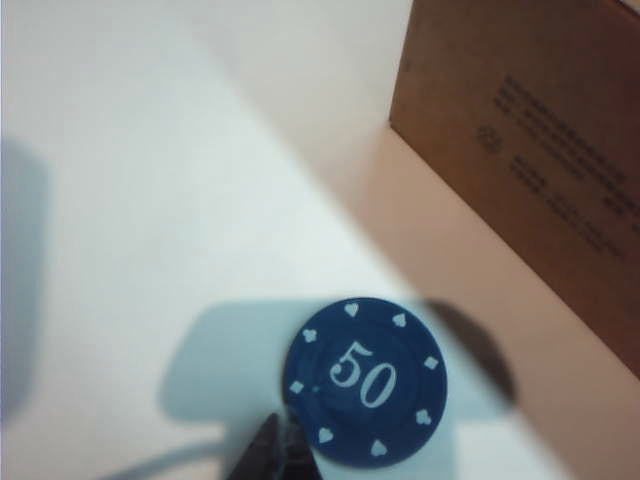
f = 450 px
* **lateral gap from the jaws to the brown rectangular box at pixel (530, 150) (m):** 0.05 right
* **finger-to-blue chip at pixel (365, 380) gap (m):** 0.02
* **fingertips to the brown rectangular box at pixel (530, 150) along approach axis (m):** 0.03
